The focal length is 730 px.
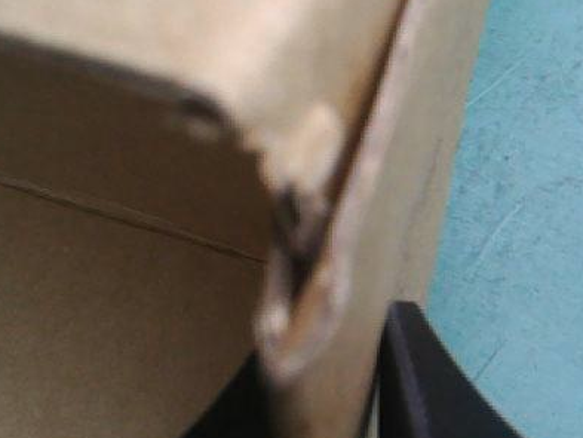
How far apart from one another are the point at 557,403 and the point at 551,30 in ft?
0.45

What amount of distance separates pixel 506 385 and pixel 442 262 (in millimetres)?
43

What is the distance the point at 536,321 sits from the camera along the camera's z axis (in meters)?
0.23

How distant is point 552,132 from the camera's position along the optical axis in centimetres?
25.6

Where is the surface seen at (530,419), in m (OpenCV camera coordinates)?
(0.073, 0.061, 0.225)

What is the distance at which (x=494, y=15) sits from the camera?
27.5 cm

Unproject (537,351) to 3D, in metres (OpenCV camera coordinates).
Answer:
(0.078, 0.042, 0.232)

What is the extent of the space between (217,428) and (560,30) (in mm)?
235

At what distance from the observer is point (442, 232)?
0.817 ft

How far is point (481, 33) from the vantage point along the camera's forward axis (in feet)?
0.88

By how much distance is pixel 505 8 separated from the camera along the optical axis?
27.5cm

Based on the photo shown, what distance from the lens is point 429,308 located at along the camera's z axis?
24.1 cm

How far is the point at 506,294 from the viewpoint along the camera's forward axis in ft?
0.78

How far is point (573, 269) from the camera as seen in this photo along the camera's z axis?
23.8 centimetres

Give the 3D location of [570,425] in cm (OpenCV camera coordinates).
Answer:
(8.4, 6.2, 22.3)
